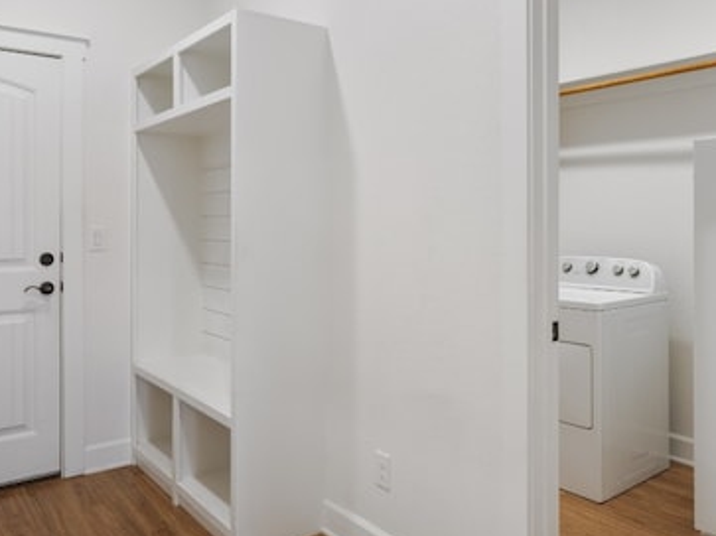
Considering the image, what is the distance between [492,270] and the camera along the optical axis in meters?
1.85

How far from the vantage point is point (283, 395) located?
244cm

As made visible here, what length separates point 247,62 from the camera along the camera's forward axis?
2272 millimetres

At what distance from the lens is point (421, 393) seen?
84.1 inches

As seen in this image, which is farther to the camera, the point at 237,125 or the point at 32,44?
the point at 32,44

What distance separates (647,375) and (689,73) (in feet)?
4.72

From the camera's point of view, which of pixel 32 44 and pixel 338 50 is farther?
pixel 32 44

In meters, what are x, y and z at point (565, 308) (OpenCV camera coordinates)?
(0.91, 0.17, 2.89)

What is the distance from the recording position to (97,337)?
10.5ft

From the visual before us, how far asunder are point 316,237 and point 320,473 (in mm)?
892

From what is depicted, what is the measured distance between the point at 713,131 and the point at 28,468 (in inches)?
139

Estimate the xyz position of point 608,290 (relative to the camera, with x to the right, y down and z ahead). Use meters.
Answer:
(1.24, 0.11, 3.27)

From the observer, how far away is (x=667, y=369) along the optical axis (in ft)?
10.5

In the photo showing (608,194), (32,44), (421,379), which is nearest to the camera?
(421,379)

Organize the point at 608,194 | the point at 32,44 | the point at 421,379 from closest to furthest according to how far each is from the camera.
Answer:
the point at 421,379 → the point at 32,44 → the point at 608,194

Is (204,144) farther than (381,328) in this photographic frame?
Yes

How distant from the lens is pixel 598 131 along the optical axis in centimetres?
354

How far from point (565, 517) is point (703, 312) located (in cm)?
100

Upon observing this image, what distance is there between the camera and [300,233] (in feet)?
8.06

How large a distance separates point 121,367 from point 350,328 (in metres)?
1.43

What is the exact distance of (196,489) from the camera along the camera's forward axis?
276cm

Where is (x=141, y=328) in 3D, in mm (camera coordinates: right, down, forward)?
(-1046, 283, 3220)

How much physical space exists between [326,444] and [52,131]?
189 centimetres
